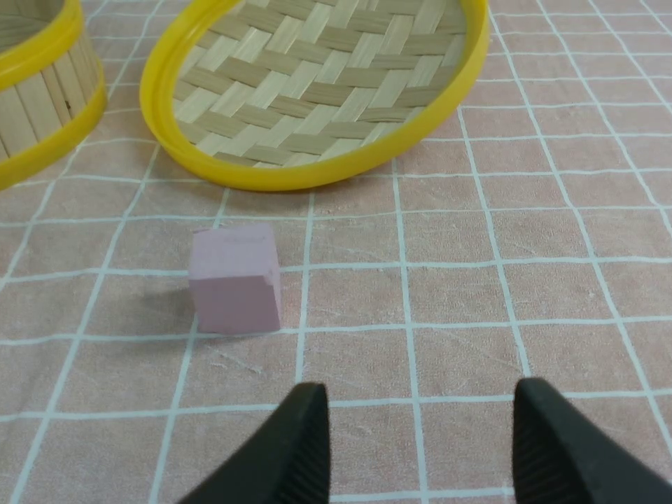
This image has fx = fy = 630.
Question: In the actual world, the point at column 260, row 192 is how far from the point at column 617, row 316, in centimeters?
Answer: Roughly 20.1 centimeters.

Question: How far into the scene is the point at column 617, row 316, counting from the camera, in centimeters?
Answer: Roughly 28.1 centimeters.

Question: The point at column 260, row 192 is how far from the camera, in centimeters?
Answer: Roughly 36.6 centimeters.

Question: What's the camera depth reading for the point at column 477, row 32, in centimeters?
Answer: Roughly 36.8 centimeters.

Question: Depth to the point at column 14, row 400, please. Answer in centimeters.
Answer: Roughly 26.9 centimeters.

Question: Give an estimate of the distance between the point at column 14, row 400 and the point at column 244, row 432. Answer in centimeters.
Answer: Roughly 9.6 centimeters.

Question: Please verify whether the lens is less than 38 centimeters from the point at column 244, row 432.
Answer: Yes.

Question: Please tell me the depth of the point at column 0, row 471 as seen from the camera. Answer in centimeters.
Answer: Roughly 24.4 centimeters.

